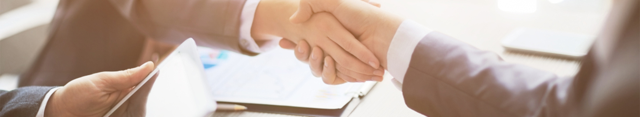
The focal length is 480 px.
Checking the white dress shirt cuff near [404, 49] against the white paper document near [272, 81], the one with less depth is the white dress shirt cuff.
